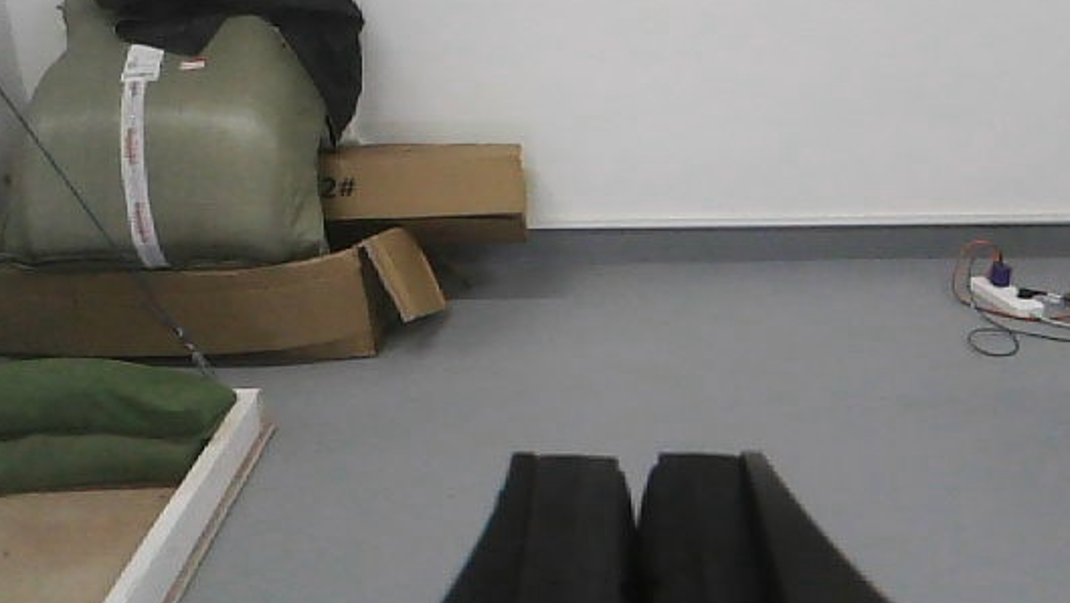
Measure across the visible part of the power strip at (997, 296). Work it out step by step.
Real size ≈ 17.3 cm
Edge pixels: (972, 288), (1043, 311)
Size in the image = √((1043 − 972)² + (311 − 288)²) = 75 px
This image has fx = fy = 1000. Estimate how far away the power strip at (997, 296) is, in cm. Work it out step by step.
Distance = focal length × real size / size in the image = 1000 × 17.3 / 75 = 230.7 cm
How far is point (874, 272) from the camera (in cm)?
269.7
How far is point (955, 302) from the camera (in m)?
2.51
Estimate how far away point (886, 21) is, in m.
2.53
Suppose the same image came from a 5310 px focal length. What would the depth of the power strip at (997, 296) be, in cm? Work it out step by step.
Distance = focal length × real size / size in the image = 5310 × 17.3 / 75 = 1224.8 cm
